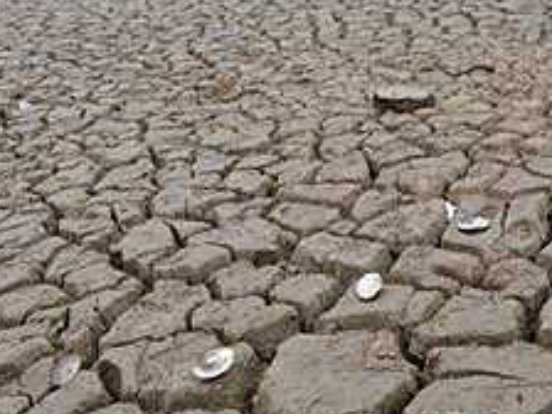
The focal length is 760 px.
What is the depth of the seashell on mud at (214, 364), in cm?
177.1
